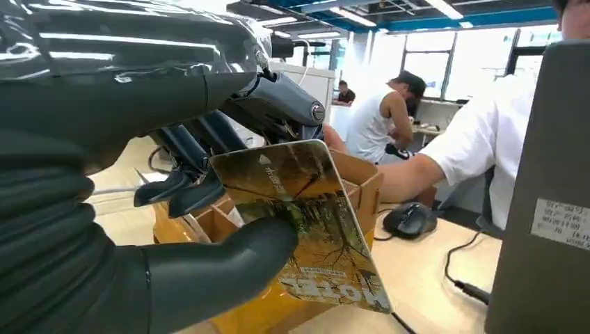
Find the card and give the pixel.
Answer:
(307, 223)

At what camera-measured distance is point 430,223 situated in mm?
475

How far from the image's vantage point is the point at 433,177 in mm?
636

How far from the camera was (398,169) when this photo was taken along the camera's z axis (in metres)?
0.611

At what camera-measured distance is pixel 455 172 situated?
2.112 ft
